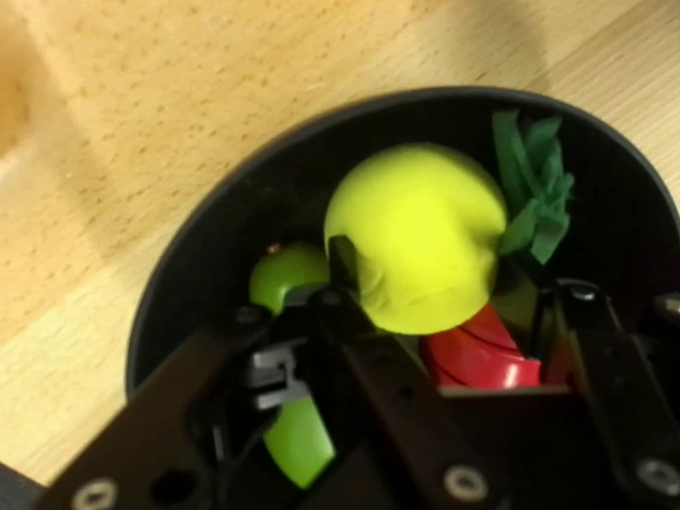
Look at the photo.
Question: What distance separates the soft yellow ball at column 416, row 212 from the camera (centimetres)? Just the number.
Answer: 15.4

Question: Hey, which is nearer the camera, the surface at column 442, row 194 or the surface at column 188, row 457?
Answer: surface at column 188, row 457

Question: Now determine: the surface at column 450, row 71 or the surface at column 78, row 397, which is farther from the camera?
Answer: surface at column 78, row 397

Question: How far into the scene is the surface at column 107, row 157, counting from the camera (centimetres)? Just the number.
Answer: 17.6

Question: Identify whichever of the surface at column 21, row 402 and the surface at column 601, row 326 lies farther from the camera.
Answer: surface at column 21, row 402

